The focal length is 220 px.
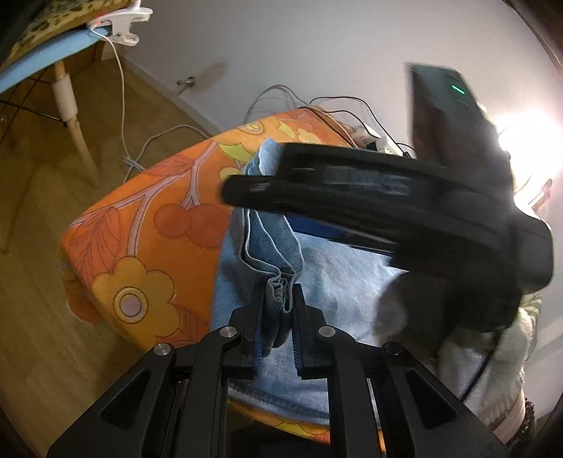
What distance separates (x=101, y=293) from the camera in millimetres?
104

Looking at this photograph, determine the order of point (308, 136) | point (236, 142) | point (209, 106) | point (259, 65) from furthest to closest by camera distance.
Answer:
1. point (209, 106)
2. point (259, 65)
3. point (308, 136)
4. point (236, 142)

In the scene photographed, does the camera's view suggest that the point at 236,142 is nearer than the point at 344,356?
No

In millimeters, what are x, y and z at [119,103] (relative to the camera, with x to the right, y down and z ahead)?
(-616, -507, 556)

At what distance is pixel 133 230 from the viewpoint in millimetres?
136

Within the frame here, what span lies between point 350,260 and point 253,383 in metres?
0.149

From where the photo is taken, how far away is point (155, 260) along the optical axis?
137 mm

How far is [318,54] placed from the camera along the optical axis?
0.436 meters

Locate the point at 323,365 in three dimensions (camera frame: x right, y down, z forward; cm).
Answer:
(1.5, 4.5, 6.3)

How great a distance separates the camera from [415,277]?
0.246 feet

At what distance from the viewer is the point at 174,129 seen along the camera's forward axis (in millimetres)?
645

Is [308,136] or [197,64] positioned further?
[197,64]

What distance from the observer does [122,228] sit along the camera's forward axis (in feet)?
0.432

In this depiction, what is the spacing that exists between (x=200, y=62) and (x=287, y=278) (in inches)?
32.58

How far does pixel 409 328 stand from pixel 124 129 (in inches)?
32.65

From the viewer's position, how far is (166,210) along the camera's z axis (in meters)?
0.160

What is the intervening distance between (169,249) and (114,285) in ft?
0.167
